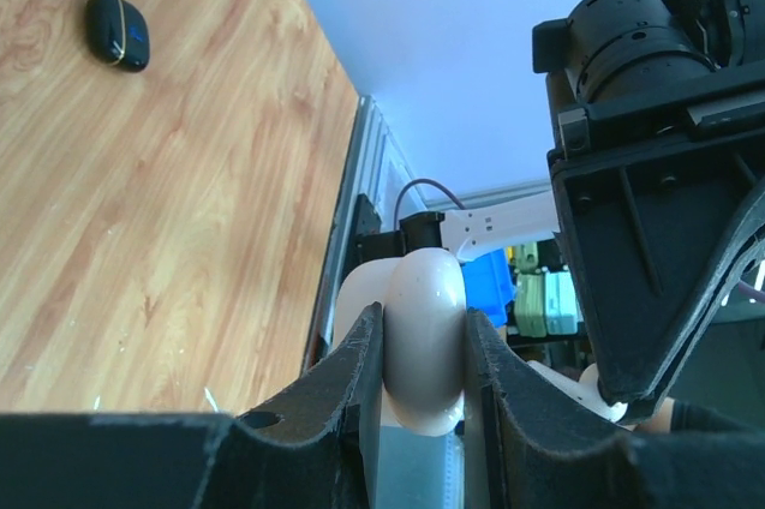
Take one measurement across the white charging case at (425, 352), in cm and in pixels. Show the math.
True span ~ 5.1 cm
Edge pixels: (425, 249), (425, 435)
Span in the image = 435 - 249 = 186 px
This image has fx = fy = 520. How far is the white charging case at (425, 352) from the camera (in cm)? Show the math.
Distance = focal length * true span / span in the image = 520 * 5.1 / 186 = 14.3 cm
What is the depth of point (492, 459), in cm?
8.3
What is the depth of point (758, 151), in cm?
17.4
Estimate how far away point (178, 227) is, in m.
0.42
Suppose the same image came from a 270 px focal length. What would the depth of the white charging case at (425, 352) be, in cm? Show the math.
Distance = focal length * true span / span in the image = 270 * 5.1 / 186 = 7.4 cm
